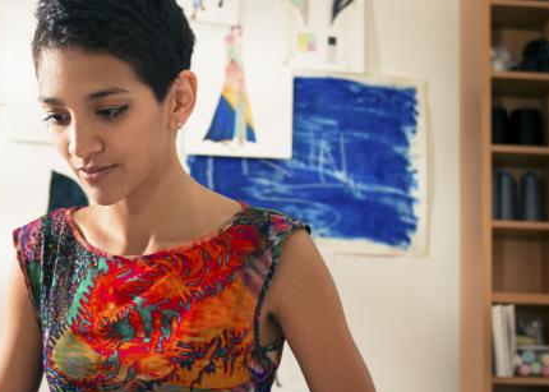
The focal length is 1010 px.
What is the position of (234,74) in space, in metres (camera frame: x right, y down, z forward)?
(-0.12, -0.37, 3.12)

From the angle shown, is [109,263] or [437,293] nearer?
[109,263]

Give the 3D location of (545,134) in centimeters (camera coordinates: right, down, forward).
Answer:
(84, -19, 313)

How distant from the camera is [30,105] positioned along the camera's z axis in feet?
9.83

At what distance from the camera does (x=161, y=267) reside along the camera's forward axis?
4.75 feet

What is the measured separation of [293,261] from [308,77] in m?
1.73

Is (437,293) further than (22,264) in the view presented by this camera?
Yes

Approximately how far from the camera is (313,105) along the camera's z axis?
314cm

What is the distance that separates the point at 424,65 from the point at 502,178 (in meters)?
0.46

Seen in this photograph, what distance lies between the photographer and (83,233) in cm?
157

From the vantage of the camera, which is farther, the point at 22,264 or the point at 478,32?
the point at 478,32

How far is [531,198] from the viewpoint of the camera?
3025mm

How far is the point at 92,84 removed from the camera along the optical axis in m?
1.35

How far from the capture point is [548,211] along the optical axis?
10.1 feet

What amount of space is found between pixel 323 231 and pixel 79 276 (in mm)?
1659

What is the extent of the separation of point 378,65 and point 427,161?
340 mm

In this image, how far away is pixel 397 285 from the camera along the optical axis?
10.2 feet

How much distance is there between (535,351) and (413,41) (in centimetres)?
105

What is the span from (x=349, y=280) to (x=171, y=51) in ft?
5.74

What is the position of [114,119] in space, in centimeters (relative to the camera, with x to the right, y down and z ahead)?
(-22, -10, 138)

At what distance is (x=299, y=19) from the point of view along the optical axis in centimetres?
319
